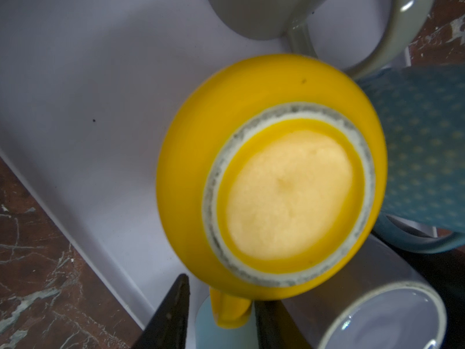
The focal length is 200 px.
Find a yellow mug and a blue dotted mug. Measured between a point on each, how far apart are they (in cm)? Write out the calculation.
Yellow mug: at (275, 95), depth ≈ 5.5 cm
Blue dotted mug: at (438, 106), depth ≈ 7.4 cm
Offset in the image plane ≈ 6.7 cm
Depth offset = 7.4 - 5.5 = 1.9 cm
Straight-line distance = √(offset in the image plane² + depth offset²) = √(6.7² + 1.9²) = 7.0 cm
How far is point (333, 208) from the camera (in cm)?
6.4
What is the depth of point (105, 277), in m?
0.147
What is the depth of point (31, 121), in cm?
12.5
